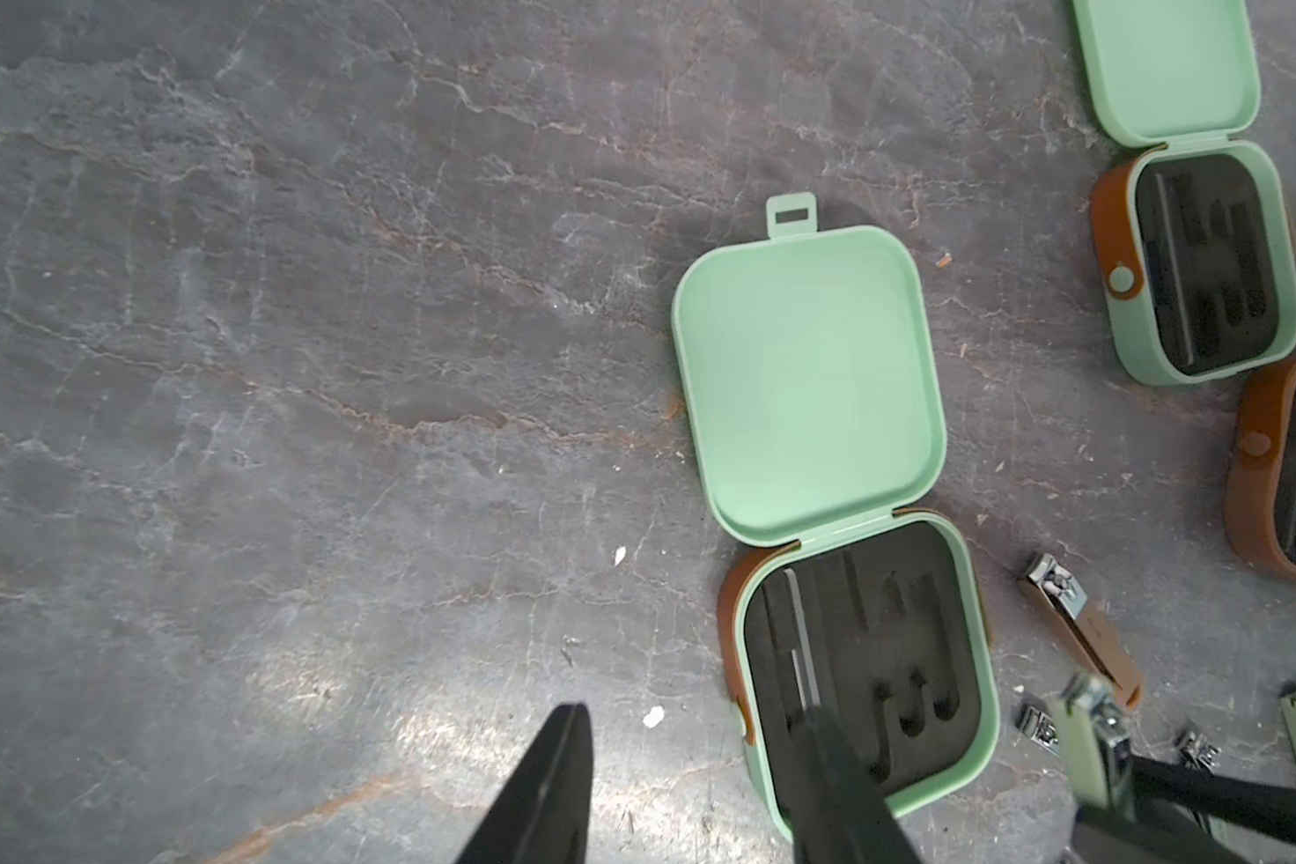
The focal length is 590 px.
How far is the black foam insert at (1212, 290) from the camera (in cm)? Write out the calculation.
Physical size ≈ 10.0 cm
Opposite edges: (1189, 157), (1226, 364)
Size in pixels = √((1226 - 1189)² + (364 - 157)²) = 210 px
Depth = focal length · physical size / size in pixels = 590 · 10.0 / 210 = 28.1 cm
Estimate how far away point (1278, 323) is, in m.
0.31
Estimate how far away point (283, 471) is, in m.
0.20
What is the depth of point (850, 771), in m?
0.08
